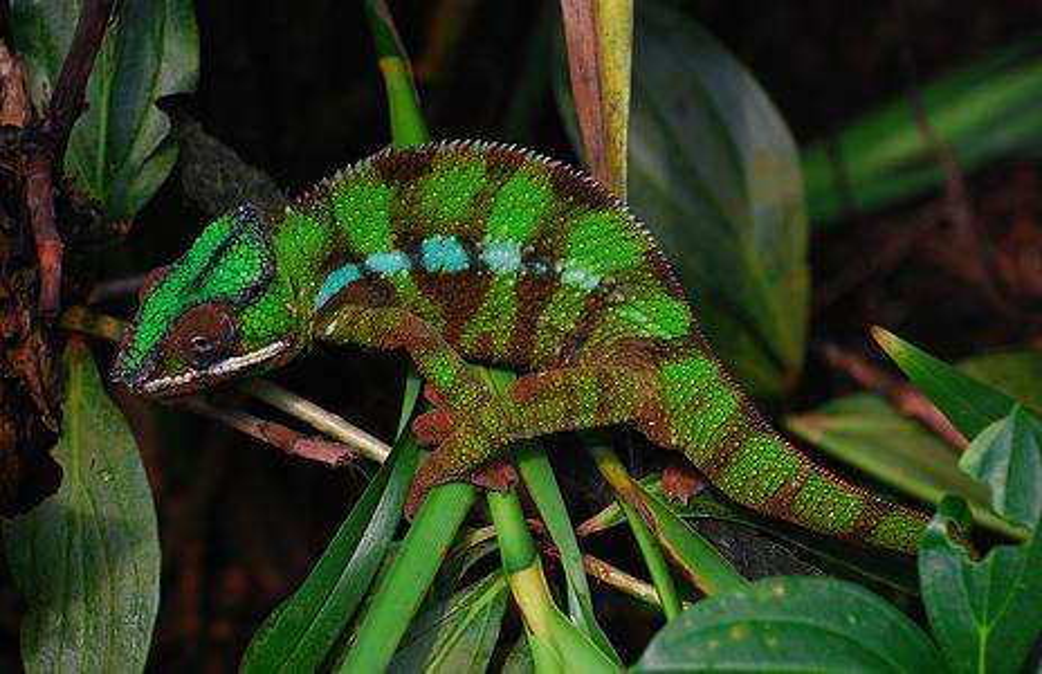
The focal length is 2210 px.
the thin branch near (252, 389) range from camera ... 26.6 inches.
